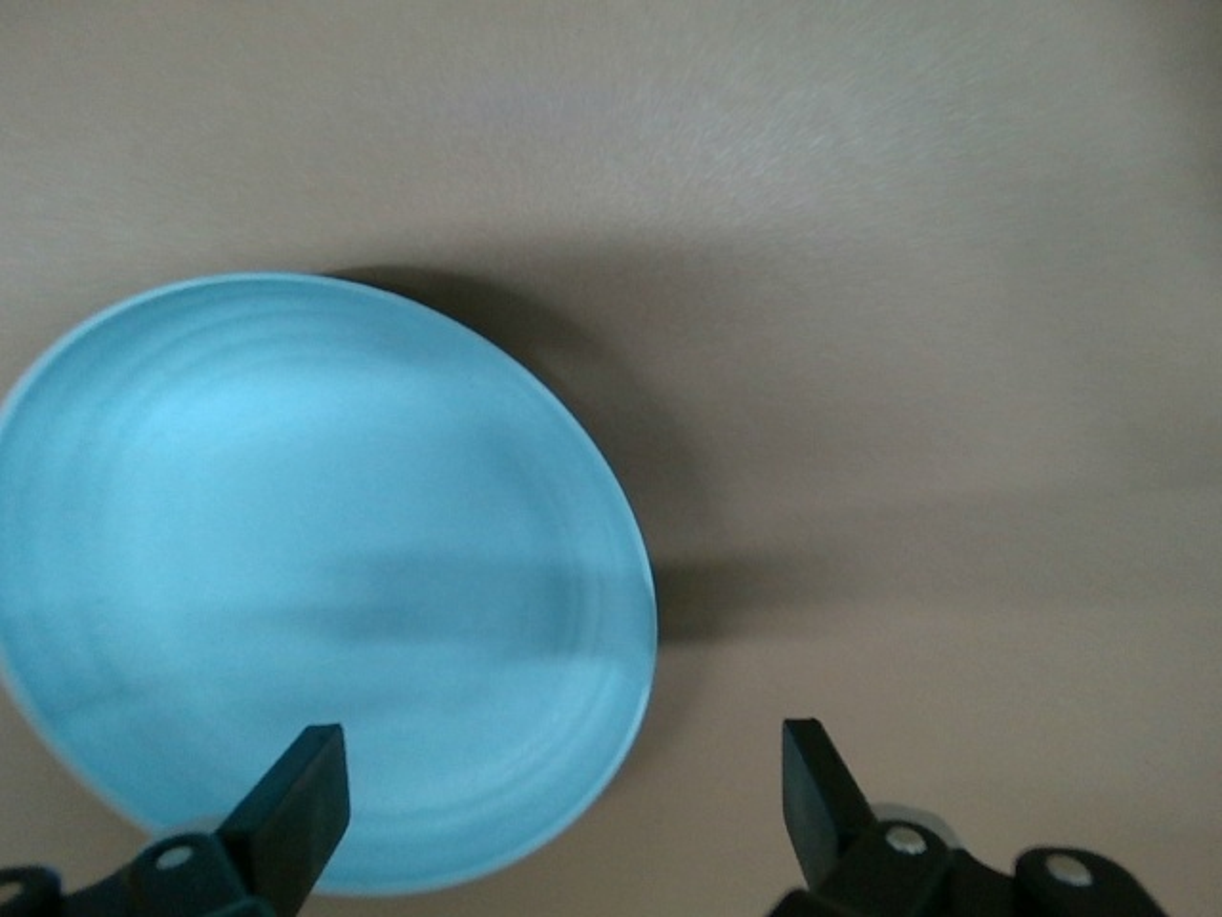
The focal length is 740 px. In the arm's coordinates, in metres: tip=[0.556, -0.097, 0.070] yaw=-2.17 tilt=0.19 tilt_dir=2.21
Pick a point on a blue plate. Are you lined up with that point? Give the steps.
Blue plate: at (325, 572)
Going straight down, the gripper lands at: (591, 592)
Offset right in the image ≈ -0.085 m
Offset up in the image ≈ 0.004 m
Image right, in the arm's axes = (cos(yaw), sin(yaw)) = (cos(-2.17), sin(-2.17)) = (-0.564, -0.826)
Image up, in the arm's axes = (-sin(yaw), cos(yaw)) = (0.826, -0.564)
Move = offset right × image right + offset up × image up = -0.085 × (-0.564, -0.826) + 0.004 × (0.826, -0.564) = (0.051, 0.068) m
Target = tip + move = (0.556, -0.097) + (0.051, 0.068) = (0.607, -0.029) m
Distance to move = √(0.051² + 0.068²) = 0.085 m
Lined up (within 0.02 m)? 0.085 ≥ 0.02, so no
